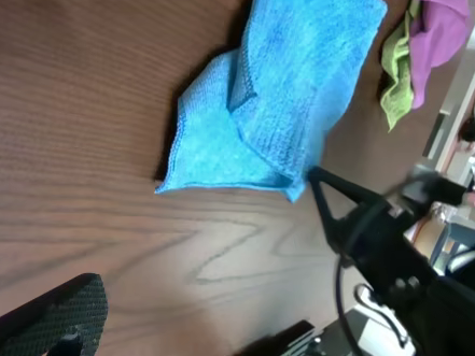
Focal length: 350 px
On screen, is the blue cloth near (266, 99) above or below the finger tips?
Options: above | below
above
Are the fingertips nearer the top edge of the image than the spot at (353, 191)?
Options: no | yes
no
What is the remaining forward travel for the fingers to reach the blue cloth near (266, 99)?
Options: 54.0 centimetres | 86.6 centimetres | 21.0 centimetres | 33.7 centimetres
21.0 centimetres
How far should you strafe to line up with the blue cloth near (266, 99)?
Right 0.5 centimetres.
